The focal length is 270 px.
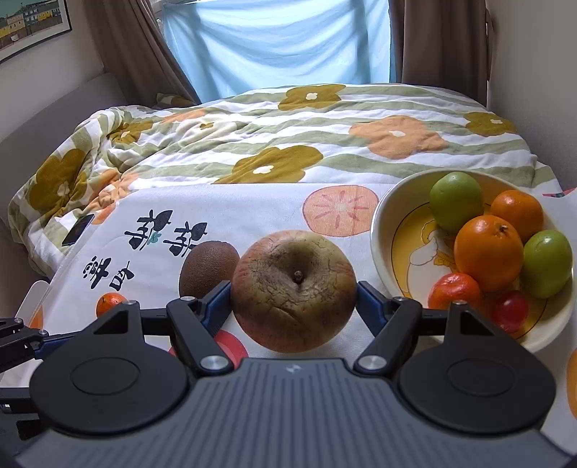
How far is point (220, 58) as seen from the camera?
1.324 metres

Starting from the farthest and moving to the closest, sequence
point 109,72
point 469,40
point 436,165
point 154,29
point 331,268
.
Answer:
point 109,72
point 154,29
point 469,40
point 436,165
point 331,268

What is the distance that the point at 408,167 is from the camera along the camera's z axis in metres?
0.610

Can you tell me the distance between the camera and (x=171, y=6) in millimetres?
1077

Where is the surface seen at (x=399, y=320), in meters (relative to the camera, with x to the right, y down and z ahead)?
(0.035, 0.033, 0.079)

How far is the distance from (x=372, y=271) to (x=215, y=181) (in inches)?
22.94

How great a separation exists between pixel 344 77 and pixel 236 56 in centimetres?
62.5

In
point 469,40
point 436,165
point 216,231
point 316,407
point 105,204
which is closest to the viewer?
point 316,407

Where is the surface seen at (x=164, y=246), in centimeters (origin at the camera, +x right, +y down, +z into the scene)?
(-14.1, 2.8, 27.5)

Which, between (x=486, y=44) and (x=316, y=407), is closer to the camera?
(x=316, y=407)

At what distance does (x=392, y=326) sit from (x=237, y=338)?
0.144 m

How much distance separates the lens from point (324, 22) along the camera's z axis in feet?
3.699

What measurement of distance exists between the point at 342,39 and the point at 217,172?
1.061m

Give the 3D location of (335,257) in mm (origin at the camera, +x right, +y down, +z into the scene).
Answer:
(21, 17, 127)

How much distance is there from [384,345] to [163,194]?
36.4 centimetres

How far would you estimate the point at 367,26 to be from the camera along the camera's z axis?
3.633 feet

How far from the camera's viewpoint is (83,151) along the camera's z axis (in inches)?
29.72

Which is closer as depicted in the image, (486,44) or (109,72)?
(486,44)

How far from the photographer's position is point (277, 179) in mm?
629

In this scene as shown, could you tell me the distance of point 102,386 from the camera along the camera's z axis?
0.037 metres

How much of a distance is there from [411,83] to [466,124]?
1.840ft

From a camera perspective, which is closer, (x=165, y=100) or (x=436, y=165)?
(x=436, y=165)

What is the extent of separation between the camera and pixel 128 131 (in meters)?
1.049
